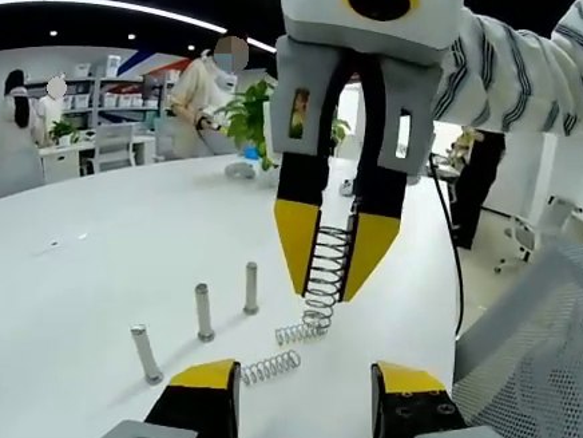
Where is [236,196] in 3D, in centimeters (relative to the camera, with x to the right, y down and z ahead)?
(-14.8, -6.1, 74.3)

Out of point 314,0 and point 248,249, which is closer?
point 314,0

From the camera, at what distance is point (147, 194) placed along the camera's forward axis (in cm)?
69.2

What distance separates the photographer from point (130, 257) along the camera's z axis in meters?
0.374

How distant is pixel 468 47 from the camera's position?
0.158 meters

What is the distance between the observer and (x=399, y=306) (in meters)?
0.327

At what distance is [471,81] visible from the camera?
0.568ft

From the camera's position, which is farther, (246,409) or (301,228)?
(246,409)

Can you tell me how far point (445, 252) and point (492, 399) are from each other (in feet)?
1.230

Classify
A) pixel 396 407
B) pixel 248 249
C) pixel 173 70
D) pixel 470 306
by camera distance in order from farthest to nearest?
1. pixel 173 70
2. pixel 470 306
3. pixel 248 249
4. pixel 396 407

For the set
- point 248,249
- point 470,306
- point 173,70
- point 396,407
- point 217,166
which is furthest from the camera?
point 173,70

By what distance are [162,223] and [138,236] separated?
0.241ft

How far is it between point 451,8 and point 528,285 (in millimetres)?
263

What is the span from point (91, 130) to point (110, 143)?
111.7 centimetres

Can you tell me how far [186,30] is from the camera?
179.44 inches

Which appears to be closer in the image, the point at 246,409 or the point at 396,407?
the point at 396,407

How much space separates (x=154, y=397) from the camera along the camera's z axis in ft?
0.559

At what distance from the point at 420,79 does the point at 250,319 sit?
264 millimetres

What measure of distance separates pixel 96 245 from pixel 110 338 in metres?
0.240

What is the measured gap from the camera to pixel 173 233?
47.2cm

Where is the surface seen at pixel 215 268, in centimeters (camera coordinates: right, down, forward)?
(-10.5, 6.7, 37.8)

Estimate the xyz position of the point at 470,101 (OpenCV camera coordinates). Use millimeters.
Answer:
(147, -102, 188)

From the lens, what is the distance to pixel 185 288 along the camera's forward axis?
0.321 metres
